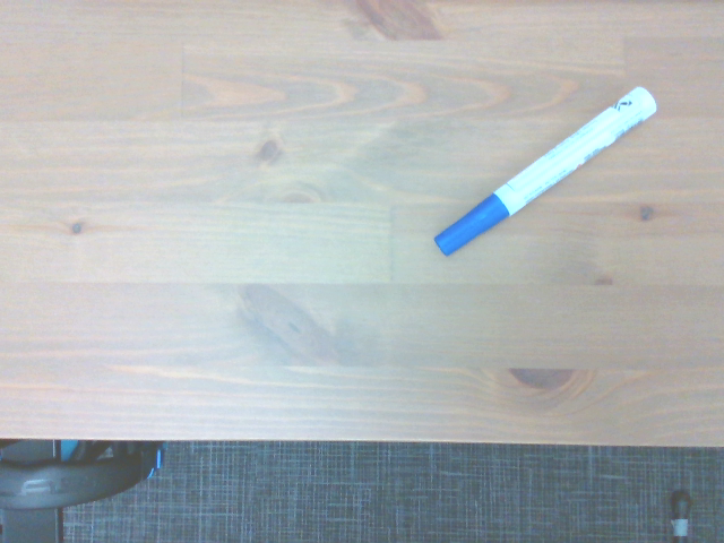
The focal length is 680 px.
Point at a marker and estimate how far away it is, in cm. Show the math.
Position in the image: (635, 108)
Edge pixels: (440, 247), (651, 96)
Span in the image = √((651 − 440)² + (247 − 96)²) = 259 px
Real span ≈ 13.6 cm
Depth = focal length × real span ÷ span in the image = 680 × 13.6 ÷ 259 = 35.7 cm
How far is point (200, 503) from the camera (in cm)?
106.9
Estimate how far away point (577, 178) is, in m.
0.375
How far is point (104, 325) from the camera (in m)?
0.380
